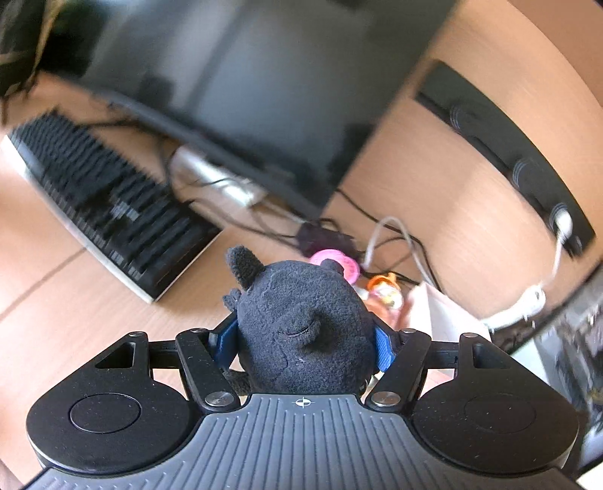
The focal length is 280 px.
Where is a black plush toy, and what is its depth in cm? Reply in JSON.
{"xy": [297, 324], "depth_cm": 9.9}
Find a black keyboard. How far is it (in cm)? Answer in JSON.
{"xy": [109, 203], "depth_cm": 28.3}
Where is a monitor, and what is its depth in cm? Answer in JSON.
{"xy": [245, 86], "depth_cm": 31.8}
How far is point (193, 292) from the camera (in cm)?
30.6
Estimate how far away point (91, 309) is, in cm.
22.1
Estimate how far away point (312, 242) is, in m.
0.446
